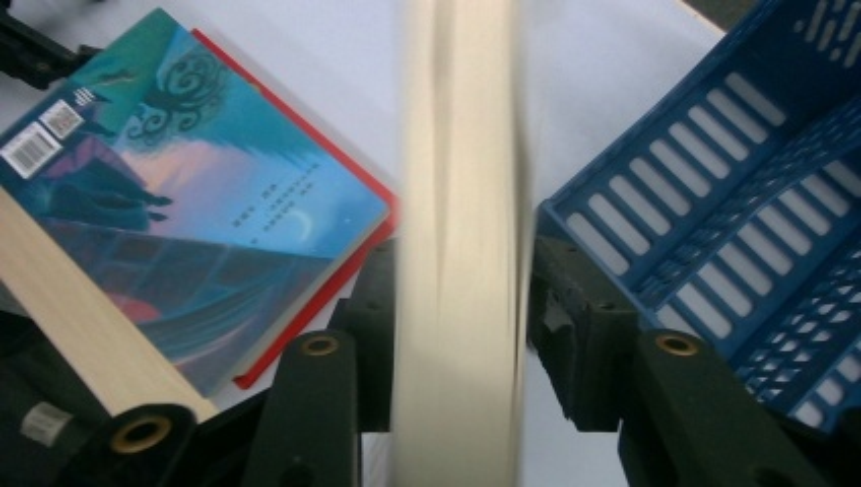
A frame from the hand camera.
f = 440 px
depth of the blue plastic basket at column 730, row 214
~29.2 centimetres
